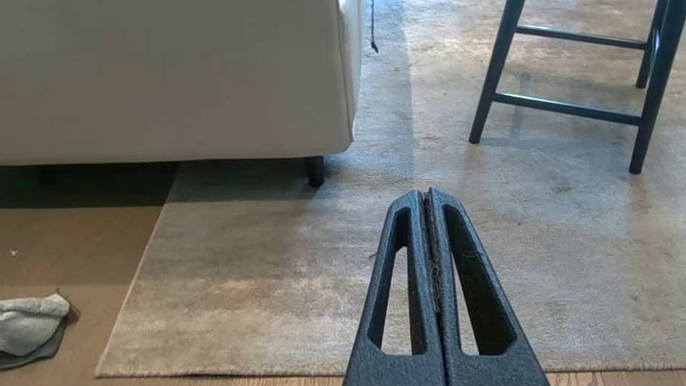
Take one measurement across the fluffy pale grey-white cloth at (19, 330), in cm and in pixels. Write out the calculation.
Physical size: about 9.7 cm
Opposite edges: (15, 299), (23, 354)
Size in pixels = sqrt((23 - 15)^2 + (354 - 299)^2) = 56 px
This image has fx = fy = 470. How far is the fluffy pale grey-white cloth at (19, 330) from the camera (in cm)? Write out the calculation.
Distance from the camera = focal length * physical size / size in pixels = 470 * 9.7 / 56 = 81.4 cm
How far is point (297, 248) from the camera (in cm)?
95.1
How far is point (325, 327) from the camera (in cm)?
83.6
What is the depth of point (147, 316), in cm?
86.3
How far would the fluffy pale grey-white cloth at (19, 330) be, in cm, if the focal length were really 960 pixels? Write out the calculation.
Distance from the camera = focal length * physical size / size in pixels = 960 * 9.7 / 56 = 166.3 cm
